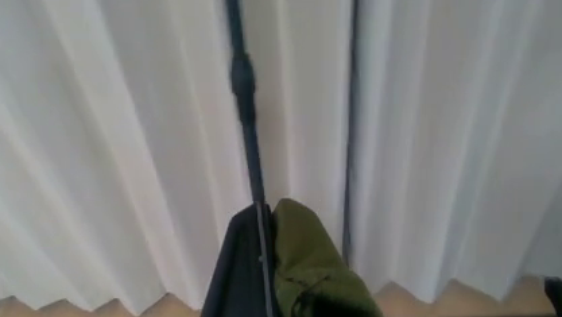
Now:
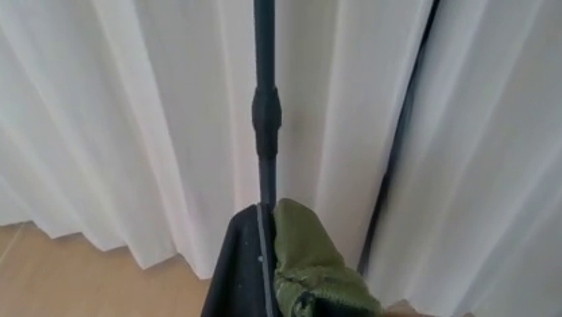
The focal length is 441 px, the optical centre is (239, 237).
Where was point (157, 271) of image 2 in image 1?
[150, 315]
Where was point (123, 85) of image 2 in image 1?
[97, 119]
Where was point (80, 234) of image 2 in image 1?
[64, 300]
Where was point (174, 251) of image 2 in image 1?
[164, 291]
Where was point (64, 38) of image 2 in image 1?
[40, 81]
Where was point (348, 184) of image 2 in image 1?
[316, 168]
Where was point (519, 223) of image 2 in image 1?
[470, 169]
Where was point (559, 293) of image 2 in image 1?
[522, 230]
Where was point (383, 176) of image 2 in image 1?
[345, 149]
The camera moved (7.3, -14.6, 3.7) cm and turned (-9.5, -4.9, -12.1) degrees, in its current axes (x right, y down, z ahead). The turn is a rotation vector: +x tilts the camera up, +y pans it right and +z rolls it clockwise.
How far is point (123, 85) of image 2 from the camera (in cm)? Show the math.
In image 1: (97, 119)
Lens distortion: small
With the camera's turn undone = (97, 119) rotated by (9.5, 4.9, 12.1) degrees = (166, 15)
Shift in y = 15 - 85 = -70 px
Pixels from centre = 15 - 237 = -222 px
Depth = (focal length × move down - pixels from centre × move ahead) / shift = (441 × (-14.6) - (-222) × 3.7) / (-70) = (-6438.6 - (-821.4)) / (-70) = -5617.2 / (-70) = 80.2 cm
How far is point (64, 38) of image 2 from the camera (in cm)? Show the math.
In image 1: (40, 81)
Lens distortion: small
With the camera's turn undone = (40, 81) rotated by (9.5, 4.9, 12.1) degrees = (115, -38)
Shift in y = -38 - 38 = -76 px
Pixels from centre = -38 - 237 = -275 px
Depth = (focal length × move down - pixels from centre × move ahead) / shift = (441 × (-14.6) - (-275) × 3.7) / (-76) = (-6438.6 - (-1017.5)) / (-76) = -5421.1 / (-76) = 71.3 cm
